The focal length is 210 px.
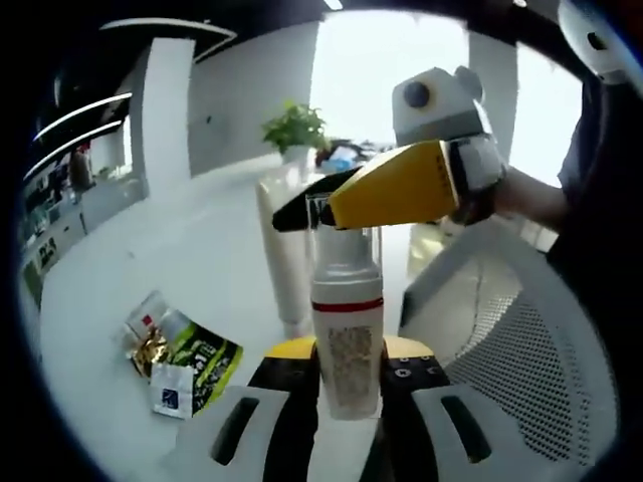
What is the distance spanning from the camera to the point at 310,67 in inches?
68.81

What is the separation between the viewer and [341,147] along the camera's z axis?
3.026 ft

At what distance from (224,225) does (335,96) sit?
215.3 centimetres

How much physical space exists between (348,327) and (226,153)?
10.193 ft

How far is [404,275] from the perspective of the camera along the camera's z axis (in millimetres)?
340

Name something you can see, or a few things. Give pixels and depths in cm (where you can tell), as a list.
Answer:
- white mesh chair (502, 341)
- pump bottle (347, 336): 7.9 cm
- potted plant (296, 131): 89.1 cm
- white tube (284, 251): 16.4 cm
- white table (151, 261)

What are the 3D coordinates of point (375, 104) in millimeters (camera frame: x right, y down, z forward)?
(339, -1495, 1864)

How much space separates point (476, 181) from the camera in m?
0.08

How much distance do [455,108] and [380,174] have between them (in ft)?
0.37

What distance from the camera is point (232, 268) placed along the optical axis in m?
0.33

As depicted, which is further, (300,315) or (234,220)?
(234,220)

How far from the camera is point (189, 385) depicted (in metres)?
0.15

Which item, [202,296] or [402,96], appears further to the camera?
[202,296]

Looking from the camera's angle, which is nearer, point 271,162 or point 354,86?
point 271,162

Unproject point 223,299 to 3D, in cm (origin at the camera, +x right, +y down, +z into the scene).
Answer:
(-17.2, 7.5, 26.6)

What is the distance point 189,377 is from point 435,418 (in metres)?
0.24

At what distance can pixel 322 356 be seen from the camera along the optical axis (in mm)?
85

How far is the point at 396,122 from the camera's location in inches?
5.78
